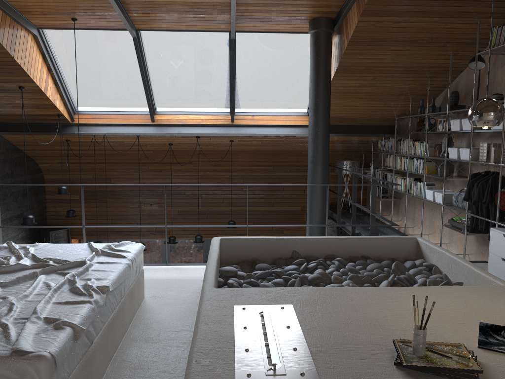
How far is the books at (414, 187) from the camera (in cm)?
660.7
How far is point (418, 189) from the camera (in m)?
6.35
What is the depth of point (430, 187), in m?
6.09
